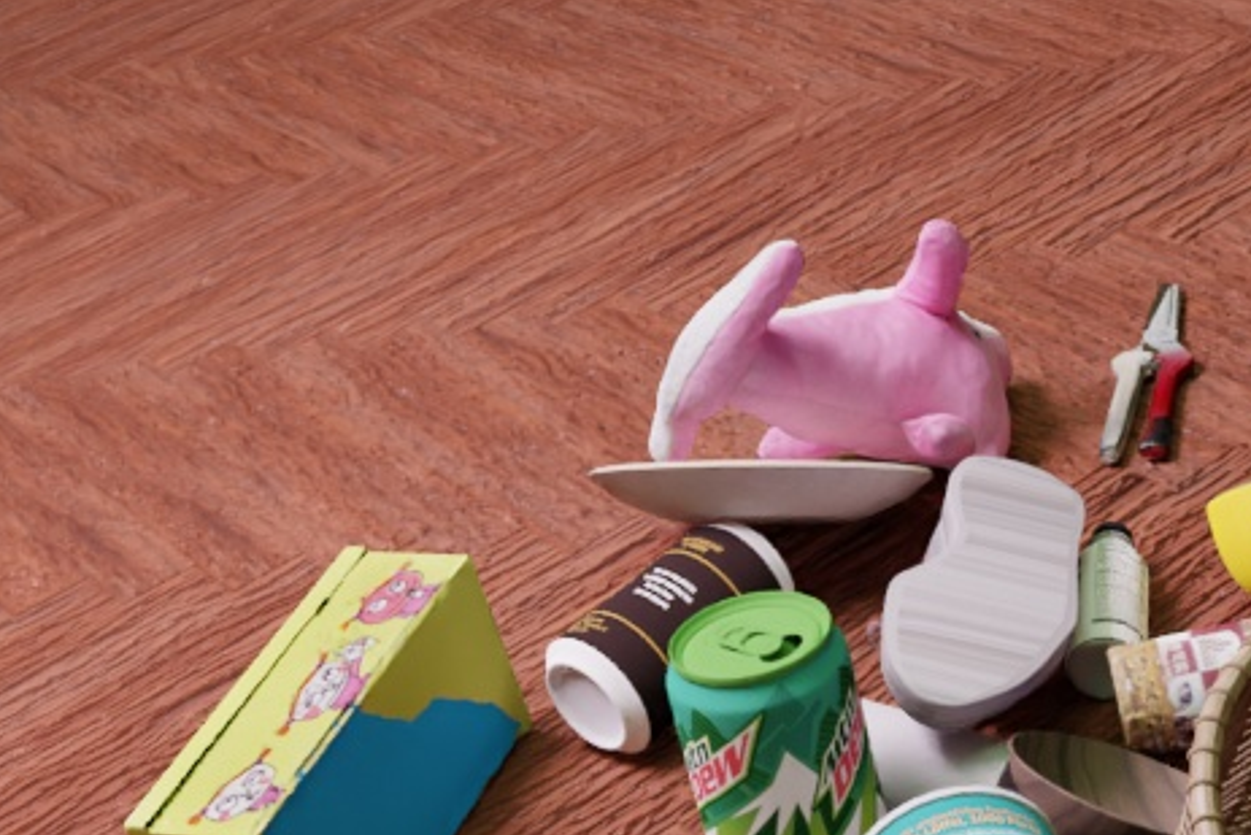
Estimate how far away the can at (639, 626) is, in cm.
129.4
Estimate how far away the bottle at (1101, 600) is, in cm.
127.4
